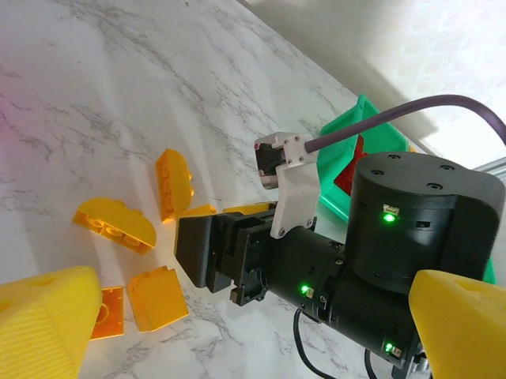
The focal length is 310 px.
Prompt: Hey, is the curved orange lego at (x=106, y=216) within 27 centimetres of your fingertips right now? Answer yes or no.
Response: Yes.

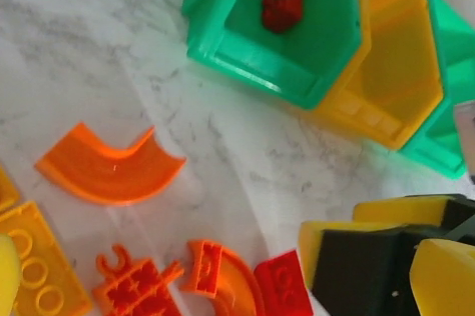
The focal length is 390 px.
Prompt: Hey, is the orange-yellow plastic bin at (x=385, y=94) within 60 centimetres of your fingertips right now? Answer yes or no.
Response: Yes.

